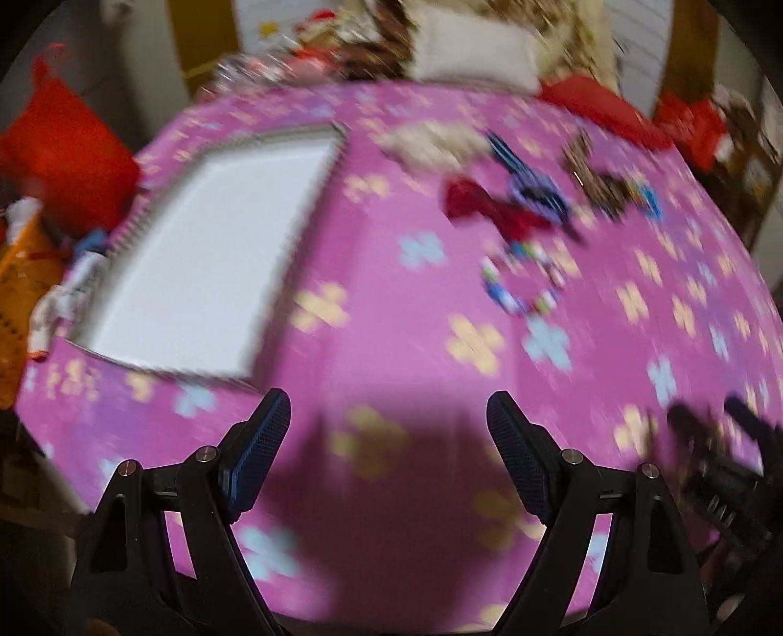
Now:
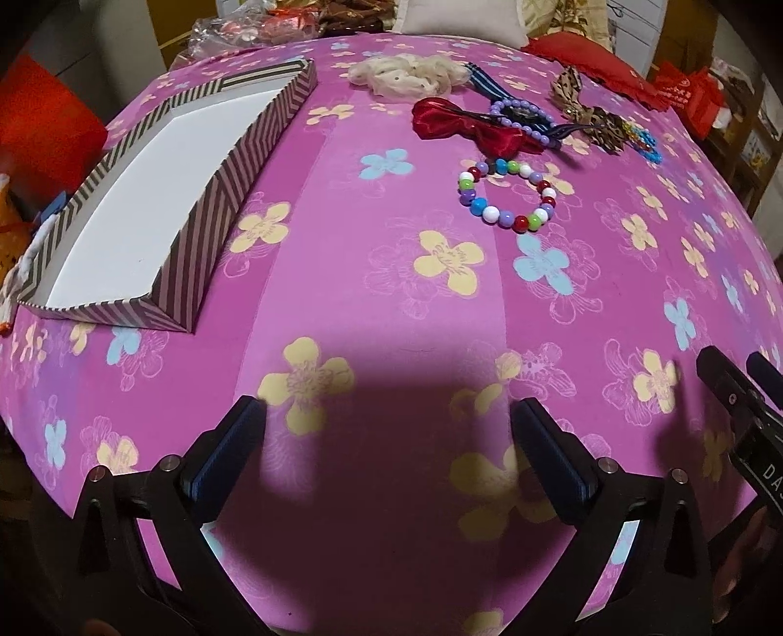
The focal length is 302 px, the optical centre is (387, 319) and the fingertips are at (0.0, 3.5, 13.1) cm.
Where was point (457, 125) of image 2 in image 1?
[481, 208]
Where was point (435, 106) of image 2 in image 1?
[463, 190]
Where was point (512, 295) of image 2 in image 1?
[522, 373]
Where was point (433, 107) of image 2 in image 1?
[461, 191]
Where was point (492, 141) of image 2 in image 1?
[511, 225]
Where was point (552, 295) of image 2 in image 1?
[553, 370]
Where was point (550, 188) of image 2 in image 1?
[558, 272]
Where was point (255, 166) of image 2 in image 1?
[307, 245]
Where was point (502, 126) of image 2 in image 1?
[520, 210]
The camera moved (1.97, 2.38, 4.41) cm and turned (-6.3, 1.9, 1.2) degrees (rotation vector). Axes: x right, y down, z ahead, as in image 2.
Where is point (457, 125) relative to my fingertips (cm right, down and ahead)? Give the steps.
Match in image 1: (481, 208)
Lens distortion: too large to triangulate
Depth by eye ≈ 19.7 cm
Right of the camera ≈ 5.5 cm
Down from the camera ≈ -15.3 cm
Offset = (right, down, depth) - fingertips = (5.5, -15.3, 19.7) - (0.0, 3.5, 13.1) = (5.5, -18.8, 6.6) cm
Between the fingers? no
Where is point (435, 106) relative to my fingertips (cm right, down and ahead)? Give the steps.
Match in image 1: (463, 190)
Lens distortion: too large to triangulate
Depth by eye ≈ 19.5 cm
Right of the camera ≈ 3.9 cm
Down from the camera ≈ -17.0 cm
Offset = (right, down, depth) - fingertips = (3.9, -17.0, 19.5) - (0.0, 3.5, 13.1) = (3.9, -20.5, 6.4) cm
Between the fingers? no
